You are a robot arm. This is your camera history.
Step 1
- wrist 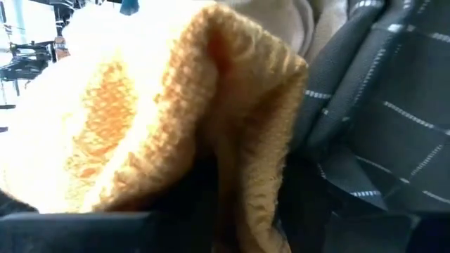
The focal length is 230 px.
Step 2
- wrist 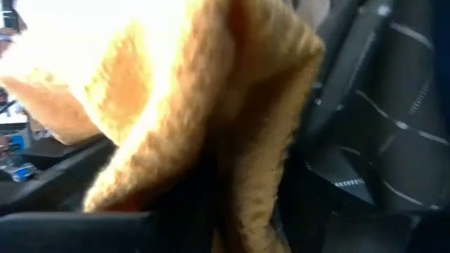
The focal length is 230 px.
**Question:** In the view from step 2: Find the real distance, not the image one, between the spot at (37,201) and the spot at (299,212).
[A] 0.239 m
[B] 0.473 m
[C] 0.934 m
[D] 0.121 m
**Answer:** [D] 0.121 m

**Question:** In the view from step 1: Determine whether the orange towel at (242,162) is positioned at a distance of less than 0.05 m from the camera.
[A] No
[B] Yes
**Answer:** [A] No

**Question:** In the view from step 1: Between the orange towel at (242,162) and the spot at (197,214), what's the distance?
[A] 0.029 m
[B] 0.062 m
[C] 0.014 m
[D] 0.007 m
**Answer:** [A] 0.029 m

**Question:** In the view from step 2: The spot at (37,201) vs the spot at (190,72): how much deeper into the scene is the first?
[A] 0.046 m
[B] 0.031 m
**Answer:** [A] 0.046 m

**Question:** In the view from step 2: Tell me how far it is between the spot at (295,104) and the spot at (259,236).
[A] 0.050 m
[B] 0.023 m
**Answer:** [A] 0.050 m

